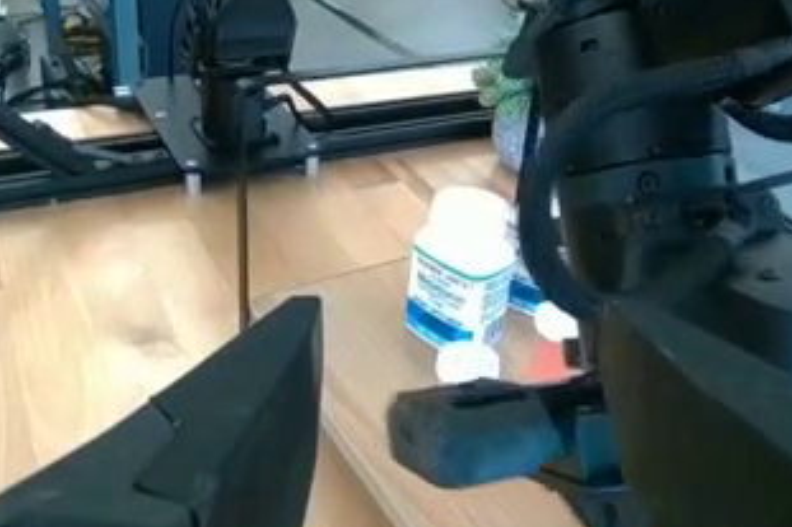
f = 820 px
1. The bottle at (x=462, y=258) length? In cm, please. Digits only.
8.2
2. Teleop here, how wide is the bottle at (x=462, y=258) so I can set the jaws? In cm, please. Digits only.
5.3
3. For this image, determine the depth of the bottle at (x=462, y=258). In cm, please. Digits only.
42.3
